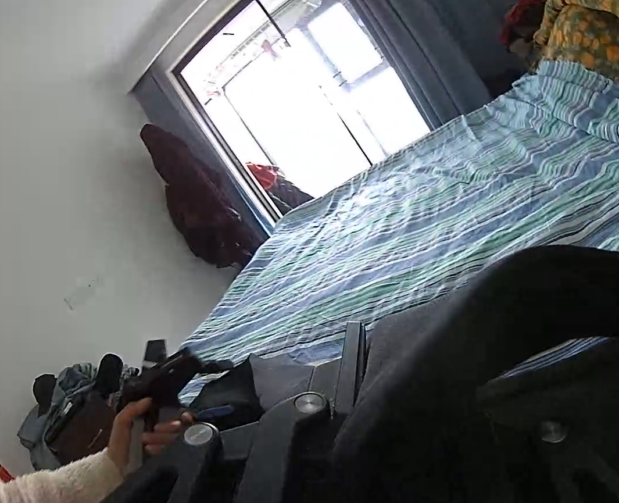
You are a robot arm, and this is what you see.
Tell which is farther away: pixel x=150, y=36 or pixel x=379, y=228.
pixel x=150, y=36
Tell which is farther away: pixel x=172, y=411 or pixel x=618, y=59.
pixel x=618, y=59
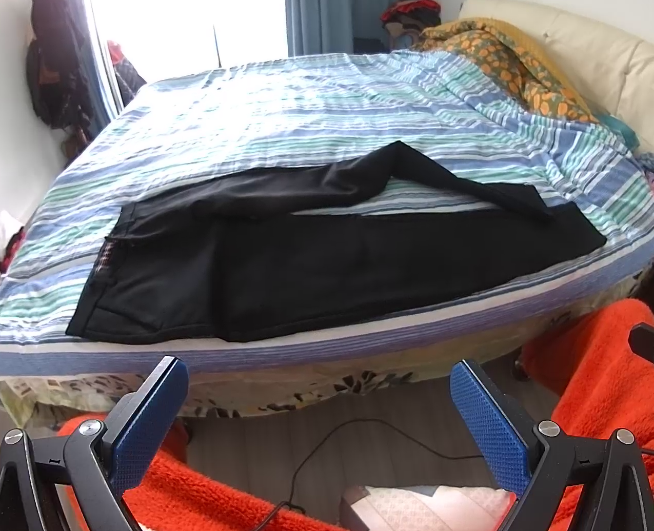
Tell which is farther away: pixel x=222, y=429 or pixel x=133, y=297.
pixel x=222, y=429
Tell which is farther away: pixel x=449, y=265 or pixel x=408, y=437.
pixel x=408, y=437
